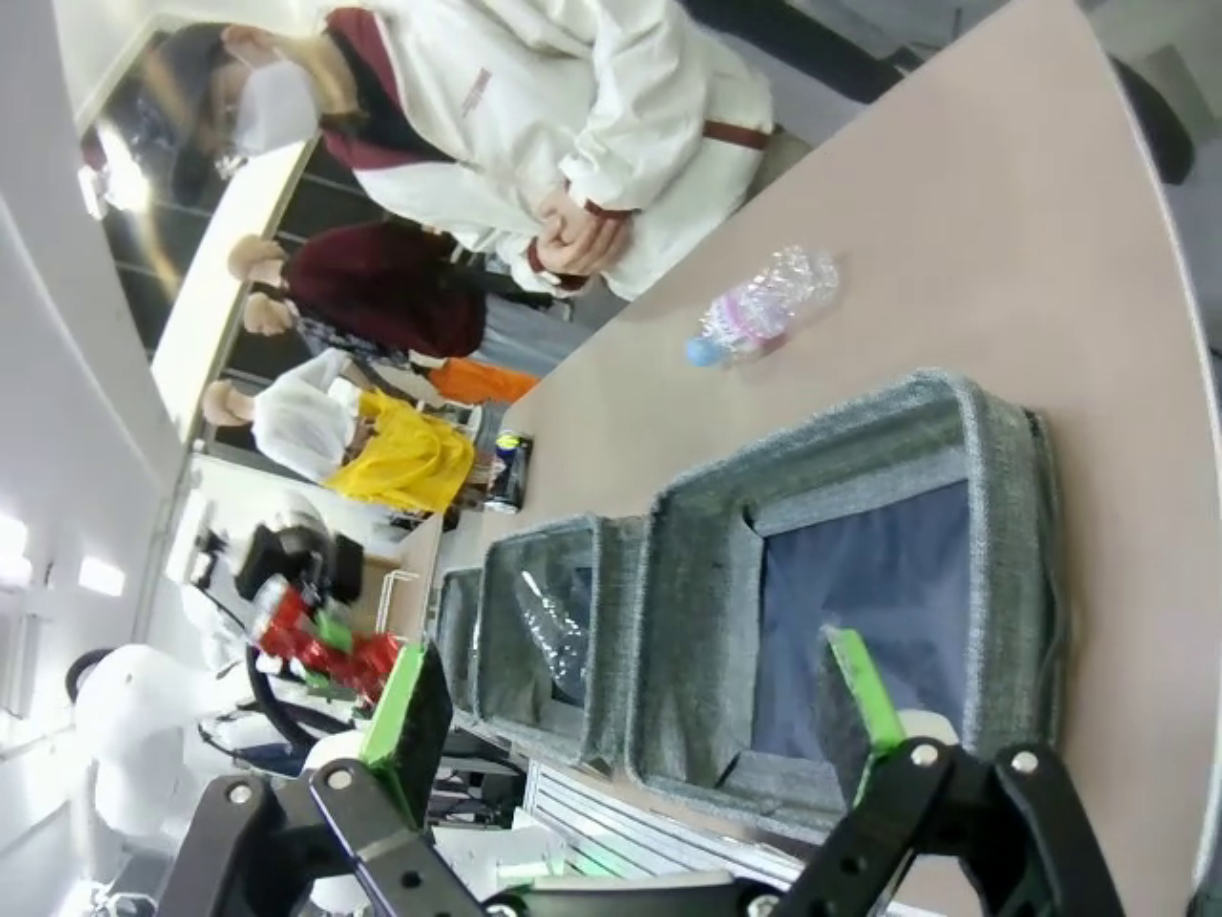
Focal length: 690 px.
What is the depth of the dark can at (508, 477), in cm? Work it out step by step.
True size ≈ 13.2 cm
Opposite edges: (502, 513), (517, 434)
Apparent size = √((517 − 502)² + (513 − 434)²) = 80 px
Distance = focal length × true size ÷ apparent size = 690 × 13.2 ÷ 80 = 113.8 cm
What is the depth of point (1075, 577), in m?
0.287
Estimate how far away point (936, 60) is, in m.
0.446
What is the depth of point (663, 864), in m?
0.742
